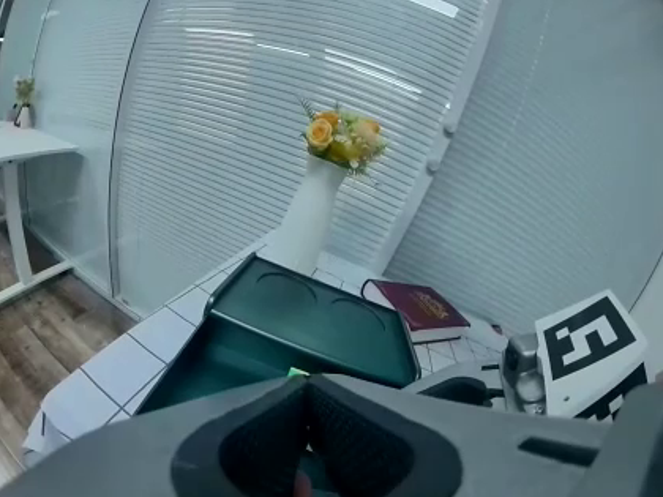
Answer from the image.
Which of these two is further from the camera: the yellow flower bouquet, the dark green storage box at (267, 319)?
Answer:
It would be the yellow flower bouquet.
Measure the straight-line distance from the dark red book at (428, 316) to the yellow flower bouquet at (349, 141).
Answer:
Best guess: 14.3 inches.
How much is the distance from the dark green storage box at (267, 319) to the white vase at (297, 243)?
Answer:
Roughly 7.8 inches in a straight line.
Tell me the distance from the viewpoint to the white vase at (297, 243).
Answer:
The white vase at (297, 243) sits about 16.7 inches away.
